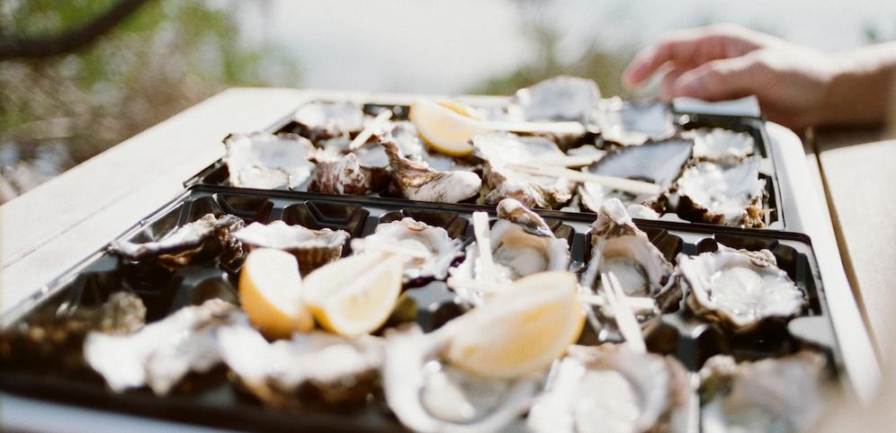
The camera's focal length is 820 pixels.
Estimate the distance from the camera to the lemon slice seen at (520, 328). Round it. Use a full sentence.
The lemon slice seen at (520, 328) appears at a camera distance of 35 centimetres.
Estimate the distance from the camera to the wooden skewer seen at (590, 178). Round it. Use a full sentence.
The wooden skewer seen at (590, 178) appears at a camera distance of 53 centimetres.
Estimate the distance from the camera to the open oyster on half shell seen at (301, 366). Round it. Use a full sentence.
The open oyster on half shell seen at (301, 366) appears at a camera distance of 34 centimetres.
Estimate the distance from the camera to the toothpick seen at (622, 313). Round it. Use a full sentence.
The toothpick seen at (622, 313) appears at a camera distance of 39 centimetres.
